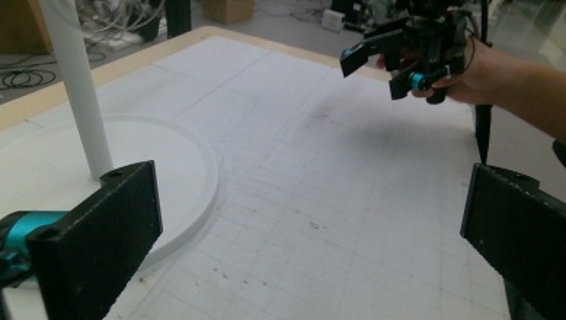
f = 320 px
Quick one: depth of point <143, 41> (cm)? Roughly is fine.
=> 218 centimetres
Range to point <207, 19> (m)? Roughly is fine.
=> 2.72 metres
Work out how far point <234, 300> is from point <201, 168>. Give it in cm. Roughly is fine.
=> 14 centimetres
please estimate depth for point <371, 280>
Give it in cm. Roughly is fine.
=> 25 centimetres
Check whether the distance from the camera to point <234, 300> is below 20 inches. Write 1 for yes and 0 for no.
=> 1
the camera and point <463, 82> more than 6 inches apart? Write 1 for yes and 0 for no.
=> 1
